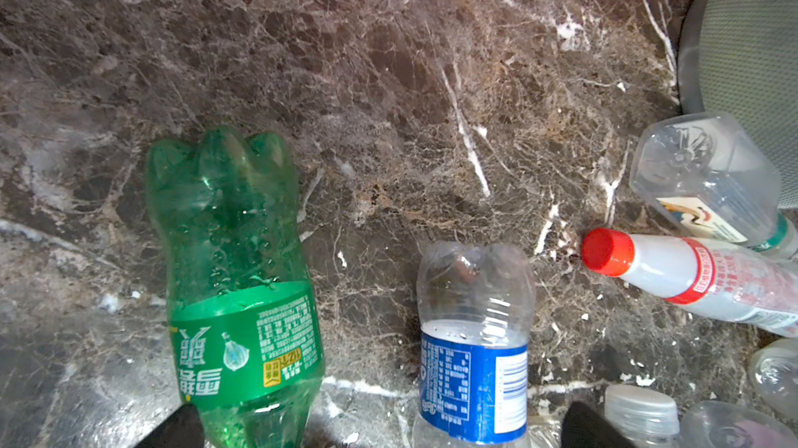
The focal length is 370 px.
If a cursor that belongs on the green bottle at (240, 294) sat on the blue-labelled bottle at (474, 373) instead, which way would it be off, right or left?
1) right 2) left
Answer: 1) right
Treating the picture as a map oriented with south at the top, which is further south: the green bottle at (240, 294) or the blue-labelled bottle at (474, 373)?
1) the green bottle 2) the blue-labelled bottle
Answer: 1) the green bottle
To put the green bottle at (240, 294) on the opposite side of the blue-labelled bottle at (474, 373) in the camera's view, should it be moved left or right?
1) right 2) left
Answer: 1) right
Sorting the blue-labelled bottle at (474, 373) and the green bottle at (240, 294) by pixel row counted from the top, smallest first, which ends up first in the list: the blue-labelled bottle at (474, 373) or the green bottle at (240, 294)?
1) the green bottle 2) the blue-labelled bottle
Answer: 1) the green bottle
